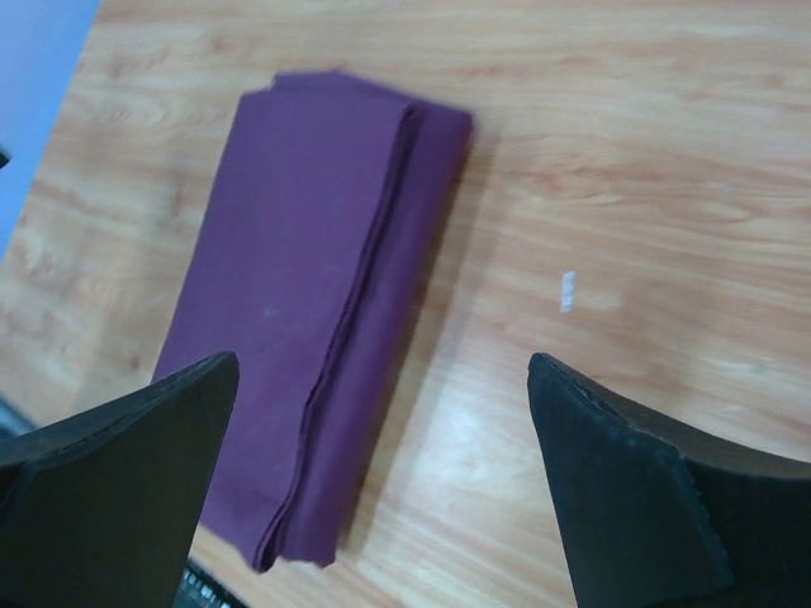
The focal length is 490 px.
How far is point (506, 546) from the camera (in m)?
0.296
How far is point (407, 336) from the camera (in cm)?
35.5
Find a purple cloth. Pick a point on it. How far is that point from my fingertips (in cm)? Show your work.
Where the fingertips would meet: pixel (380, 365), depth: about 14.9 cm
Purple cloth: pixel (338, 165), depth: about 32.0 cm
Ahead = object depth - fingertip depth = 32.0 - 14.9 = 17.1 cm
Right of the fingertips: about -3.4 cm
Down from the fingertips: about -10.8 cm
Total distance = sqrt(ahead^2 + right^2 + down^2) = sqrt(17.1^2 + (-3.4)^2 + (-10.8)^2) = 20.5 cm
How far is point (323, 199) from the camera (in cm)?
32.7
